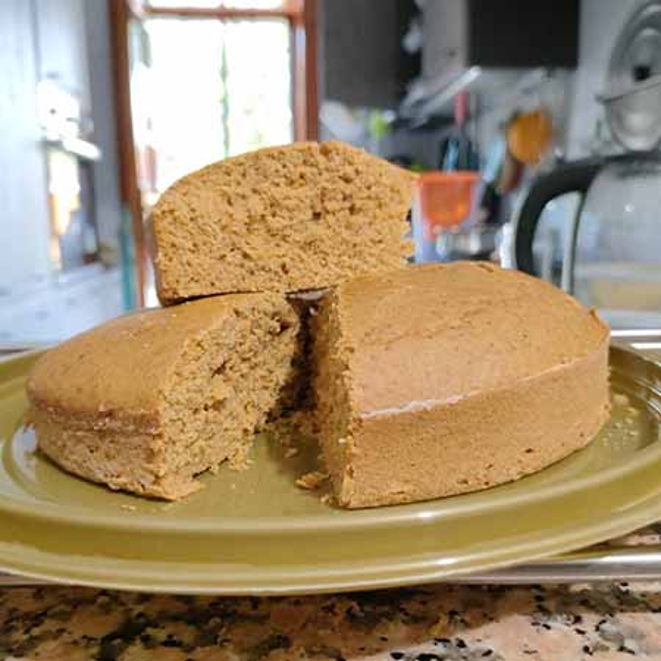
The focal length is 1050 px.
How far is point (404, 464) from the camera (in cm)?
131.4
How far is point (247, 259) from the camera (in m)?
1.508
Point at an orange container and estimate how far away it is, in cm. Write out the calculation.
Position in the image: (444, 200)
Edge pixels: (423, 235), (463, 172)
Size in the image = sqrt((463 - 423)^2 + (235 - 172)^2) = 75 px
Actual size ≈ 19.0 cm
Distance from the camera = focal length * actual size / size in the image = 1050 * 19.0 / 75 = 266.0 cm
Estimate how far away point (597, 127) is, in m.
2.265
